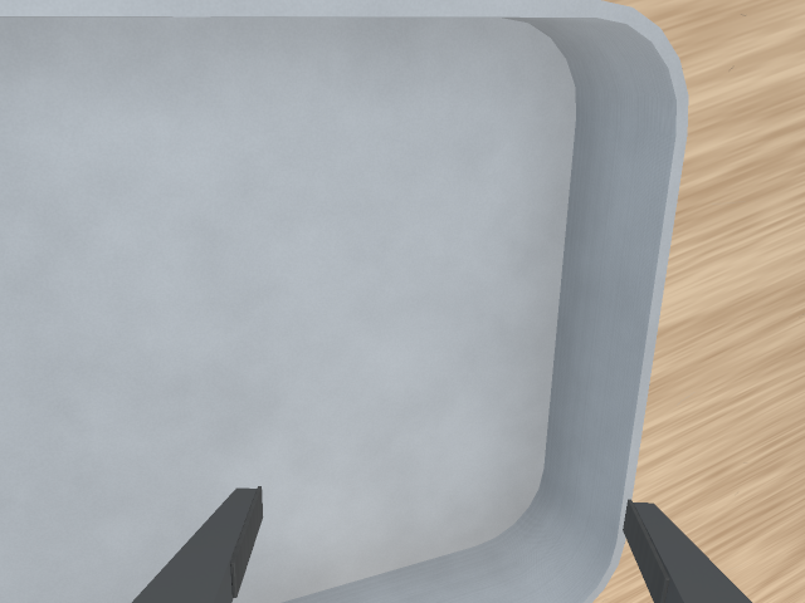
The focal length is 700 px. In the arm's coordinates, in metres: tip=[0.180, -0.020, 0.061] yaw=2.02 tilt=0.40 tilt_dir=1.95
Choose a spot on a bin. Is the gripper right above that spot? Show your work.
Bin: at (330, 290)
Going straight down, the gripper lands at: (303, 306)
Gap right in the image: about 0.011 m
Gap up in the image: about 0.006 m
Image right, in the arm's axes = (cos(yaw), sin(yaw)) = (cos(2.02), sin(2.02)) = (-0.434, 0.901)
Image up, in the arm's axes = (-sin(yaw), cos(yaw)) = (-0.901, -0.434)
Move = gap right * image right + gap up * image up = 0.011 * (-0.434, 0.901) + 0.006 * (-0.901, -0.434) = (-0.010, 0.007) m
Target = tip + move = (0.180, -0.020) + (-0.010, 0.007) = (0.170, -0.013) m
Length of the move = sqrt((-0.010)^2 + 0.007^2) = 0.012 m
Lined up (within 0.02 m)? 0.012 < 0.02, so yes
